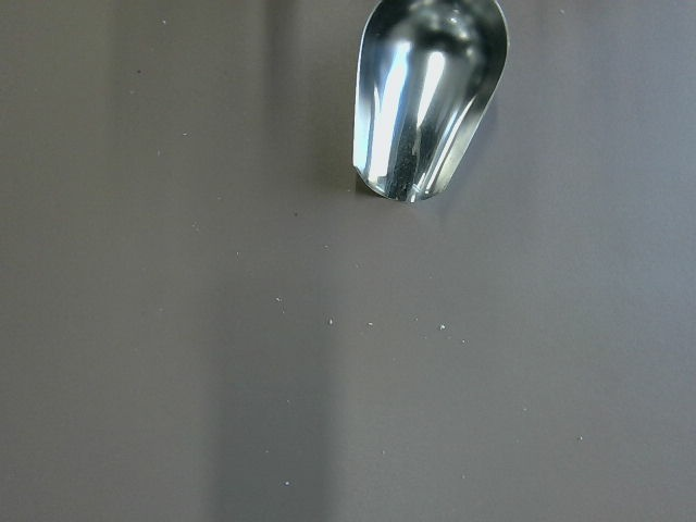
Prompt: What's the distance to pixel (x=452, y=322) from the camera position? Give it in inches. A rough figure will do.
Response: Somewhere near 14 inches.

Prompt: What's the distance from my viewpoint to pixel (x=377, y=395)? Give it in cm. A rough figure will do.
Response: Looks like 36 centimetres.

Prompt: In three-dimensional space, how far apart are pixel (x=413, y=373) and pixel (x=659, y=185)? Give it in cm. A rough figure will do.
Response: I'd say 22 centimetres.

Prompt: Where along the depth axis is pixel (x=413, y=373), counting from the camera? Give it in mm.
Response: Estimated at 362 millimetres.

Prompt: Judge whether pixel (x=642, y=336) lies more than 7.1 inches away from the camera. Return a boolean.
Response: True

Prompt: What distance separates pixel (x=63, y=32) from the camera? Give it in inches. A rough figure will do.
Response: Maybe 16 inches.

